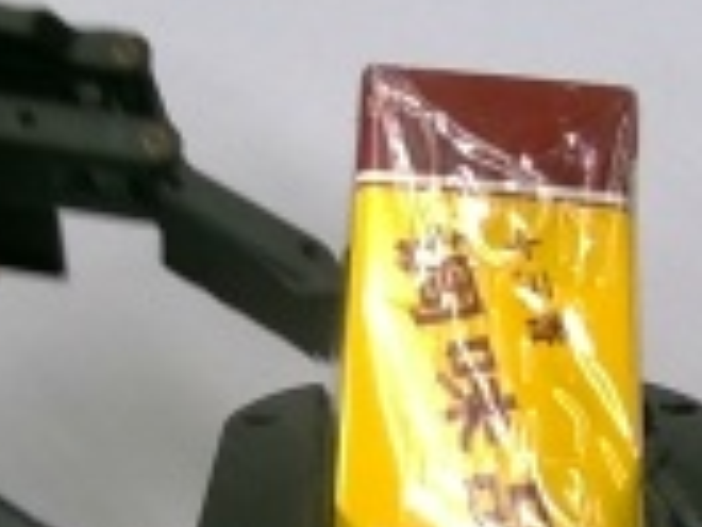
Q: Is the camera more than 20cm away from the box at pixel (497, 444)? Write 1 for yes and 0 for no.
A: 0
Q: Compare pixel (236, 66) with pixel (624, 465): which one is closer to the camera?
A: pixel (624, 465)
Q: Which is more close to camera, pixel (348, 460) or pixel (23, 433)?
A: pixel (348, 460)
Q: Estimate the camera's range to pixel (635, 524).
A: 9.0cm
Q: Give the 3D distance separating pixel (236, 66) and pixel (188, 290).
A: 10.1cm
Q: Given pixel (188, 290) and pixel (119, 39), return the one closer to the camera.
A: pixel (119, 39)
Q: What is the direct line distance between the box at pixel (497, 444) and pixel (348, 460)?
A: 1.2cm
